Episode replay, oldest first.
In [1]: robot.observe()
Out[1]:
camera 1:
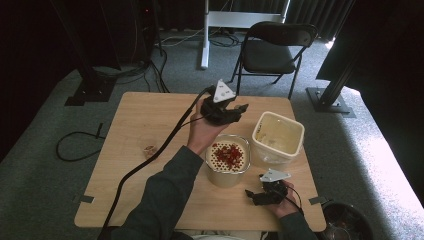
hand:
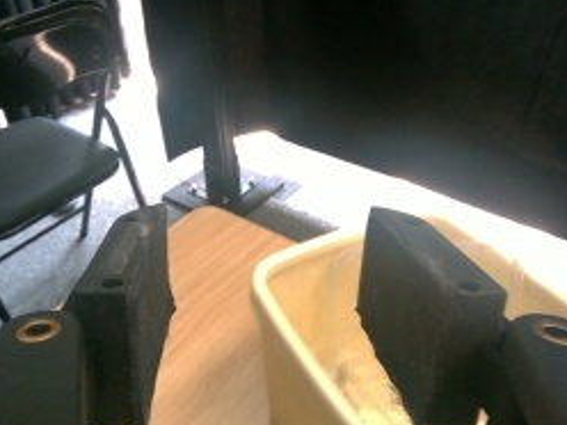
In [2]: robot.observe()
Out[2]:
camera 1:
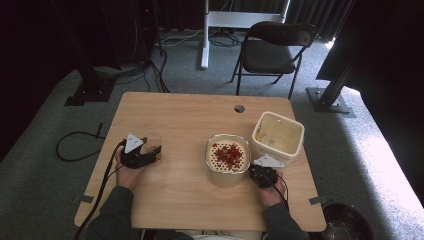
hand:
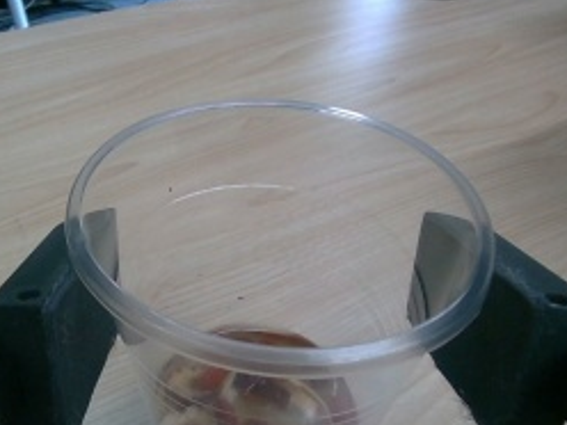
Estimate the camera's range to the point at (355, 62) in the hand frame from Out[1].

Approx. 1.36 m

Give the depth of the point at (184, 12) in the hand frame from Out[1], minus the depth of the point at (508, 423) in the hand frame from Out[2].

1.24 m

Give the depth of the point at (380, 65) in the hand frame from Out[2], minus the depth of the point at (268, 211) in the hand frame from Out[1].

-1.28 m

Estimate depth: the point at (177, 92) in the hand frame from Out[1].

Approx. 1.45 m

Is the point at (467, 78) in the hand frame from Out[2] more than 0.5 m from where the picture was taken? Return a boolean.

False

